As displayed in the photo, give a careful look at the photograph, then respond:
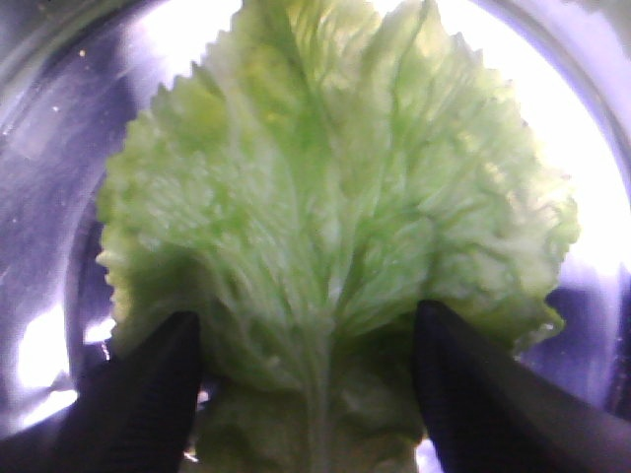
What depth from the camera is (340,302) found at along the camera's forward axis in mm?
109

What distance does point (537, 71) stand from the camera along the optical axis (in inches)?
4.68

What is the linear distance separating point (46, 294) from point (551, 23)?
14.0cm

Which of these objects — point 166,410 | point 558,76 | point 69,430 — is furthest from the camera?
point 558,76

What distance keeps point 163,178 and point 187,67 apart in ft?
0.097

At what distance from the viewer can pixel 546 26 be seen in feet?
0.381

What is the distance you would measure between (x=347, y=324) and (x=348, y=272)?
0.039 ft

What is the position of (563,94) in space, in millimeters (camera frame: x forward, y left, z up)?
(119, -63, 30)

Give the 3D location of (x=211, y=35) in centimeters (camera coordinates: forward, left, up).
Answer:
(11.5, 2.2, 4.3)

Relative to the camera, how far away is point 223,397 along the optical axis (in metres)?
0.115

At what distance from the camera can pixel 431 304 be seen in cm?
11.4

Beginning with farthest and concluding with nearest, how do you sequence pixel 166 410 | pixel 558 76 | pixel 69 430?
pixel 558 76, pixel 166 410, pixel 69 430

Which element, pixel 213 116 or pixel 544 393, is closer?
pixel 544 393

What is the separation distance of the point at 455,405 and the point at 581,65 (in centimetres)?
8.5

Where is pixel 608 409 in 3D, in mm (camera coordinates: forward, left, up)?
(142, -88, -56)

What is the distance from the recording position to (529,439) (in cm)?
6.6

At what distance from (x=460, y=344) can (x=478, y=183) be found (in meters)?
0.035

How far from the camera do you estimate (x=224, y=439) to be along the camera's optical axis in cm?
11.2

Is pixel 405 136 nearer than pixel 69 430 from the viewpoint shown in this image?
No

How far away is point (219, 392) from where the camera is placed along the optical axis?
0.116 meters

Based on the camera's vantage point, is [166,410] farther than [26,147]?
No

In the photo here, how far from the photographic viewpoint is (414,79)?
0.102 meters

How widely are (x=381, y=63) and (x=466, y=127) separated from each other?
0.074ft
